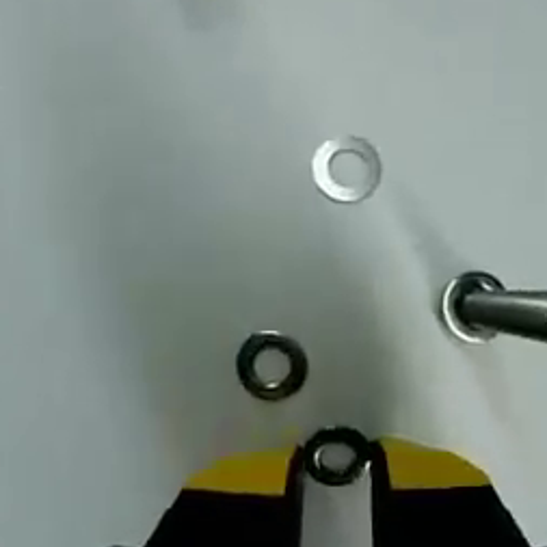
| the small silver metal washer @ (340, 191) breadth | 0.8 inches |
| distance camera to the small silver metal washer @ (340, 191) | 5.1 inches |
